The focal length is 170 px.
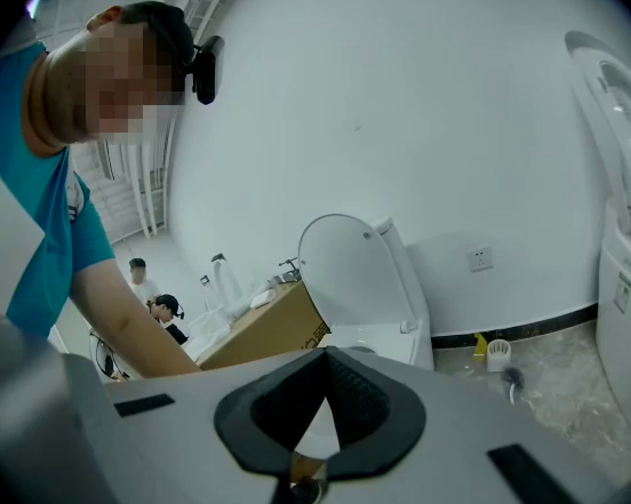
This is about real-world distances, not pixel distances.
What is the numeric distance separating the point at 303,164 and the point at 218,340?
2.521 ft

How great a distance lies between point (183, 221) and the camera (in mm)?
2103

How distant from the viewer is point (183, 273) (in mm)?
2967

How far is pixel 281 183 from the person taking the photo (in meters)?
0.851

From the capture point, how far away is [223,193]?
1222 mm

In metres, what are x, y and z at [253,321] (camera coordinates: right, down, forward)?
(-0.198, 0.217, 0.504)

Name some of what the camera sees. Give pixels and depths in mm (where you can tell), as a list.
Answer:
- wall (414,109)
- black skirting (521,329)
- socket (480,257): 449 mm

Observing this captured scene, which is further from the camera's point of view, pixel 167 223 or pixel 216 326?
pixel 167 223

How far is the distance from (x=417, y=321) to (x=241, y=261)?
138.7 cm

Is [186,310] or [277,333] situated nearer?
[277,333]

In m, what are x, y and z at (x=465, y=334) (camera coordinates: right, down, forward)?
(0.659, 0.355, 0.554)

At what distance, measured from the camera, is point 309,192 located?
0.774 metres

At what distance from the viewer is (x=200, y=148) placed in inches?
47.19

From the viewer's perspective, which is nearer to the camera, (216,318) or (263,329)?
(263,329)

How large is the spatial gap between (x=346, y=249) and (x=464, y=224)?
0.410 meters

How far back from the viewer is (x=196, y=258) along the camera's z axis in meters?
2.359

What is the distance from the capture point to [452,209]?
467mm

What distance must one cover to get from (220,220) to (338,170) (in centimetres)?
119.1
